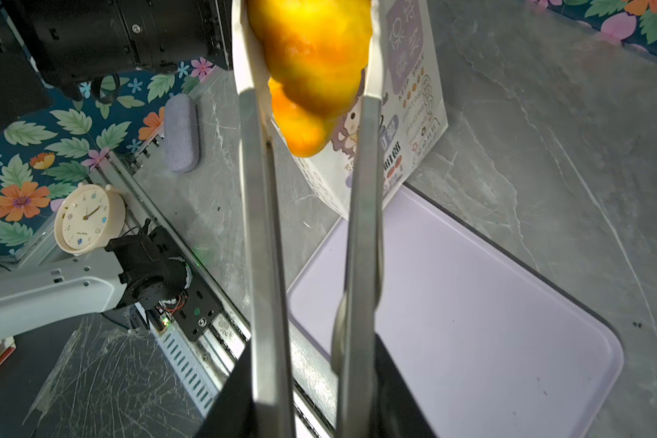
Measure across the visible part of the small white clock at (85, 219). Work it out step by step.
Physical size ≈ 13.6 cm
Endpoints: (56, 217), (123, 222)
Size in the image = √((123 - 56)² + (222 - 217)²) = 67 px
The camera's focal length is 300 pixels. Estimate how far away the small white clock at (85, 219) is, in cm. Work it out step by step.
Distance = focal length × physical size / size in the image = 300 × 13.6 / 67 = 60.9 cm
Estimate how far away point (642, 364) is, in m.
0.369
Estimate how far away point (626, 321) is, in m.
0.384
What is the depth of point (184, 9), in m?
0.215
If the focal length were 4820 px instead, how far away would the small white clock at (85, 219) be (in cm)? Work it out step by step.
Distance = focal length × physical size / size in the image = 4820 × 13.6 / 67 = 978.4 cm
